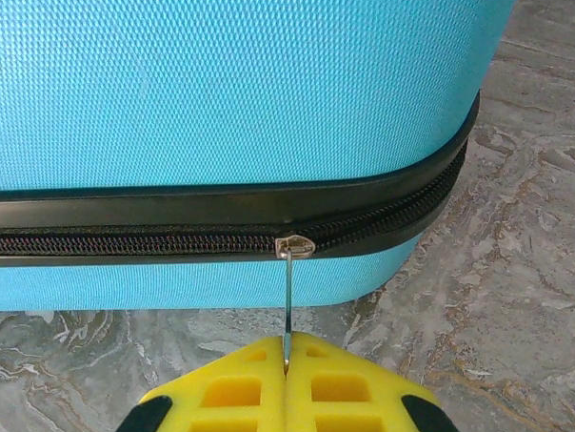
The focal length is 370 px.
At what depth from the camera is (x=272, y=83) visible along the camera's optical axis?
0.085 m

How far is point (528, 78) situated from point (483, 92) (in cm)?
3.9

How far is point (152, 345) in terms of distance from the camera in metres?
0.210

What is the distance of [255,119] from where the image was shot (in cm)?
9.2

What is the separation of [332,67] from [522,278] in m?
0.183

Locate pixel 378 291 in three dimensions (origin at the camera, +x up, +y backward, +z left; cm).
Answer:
(-4.3, -21.2, -5.2)

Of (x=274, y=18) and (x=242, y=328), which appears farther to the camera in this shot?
(x=242, y=328)

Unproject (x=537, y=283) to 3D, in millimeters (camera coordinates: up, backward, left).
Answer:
(-37, -203, -137)

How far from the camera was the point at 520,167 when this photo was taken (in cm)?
24.6

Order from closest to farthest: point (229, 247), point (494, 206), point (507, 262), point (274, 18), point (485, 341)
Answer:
point (274, 18) → point (229, 247) → point (485, 341) → point (507, 262) → point (494, 206)

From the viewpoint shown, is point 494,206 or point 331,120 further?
point 494,206

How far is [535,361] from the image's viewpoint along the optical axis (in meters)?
0.183

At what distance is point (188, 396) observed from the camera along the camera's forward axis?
0.064 m

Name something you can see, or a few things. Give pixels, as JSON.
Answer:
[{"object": "zipper", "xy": [118, 243]}]

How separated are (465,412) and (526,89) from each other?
24.1cm

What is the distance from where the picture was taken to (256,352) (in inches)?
3.23

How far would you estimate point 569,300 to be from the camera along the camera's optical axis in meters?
0.196
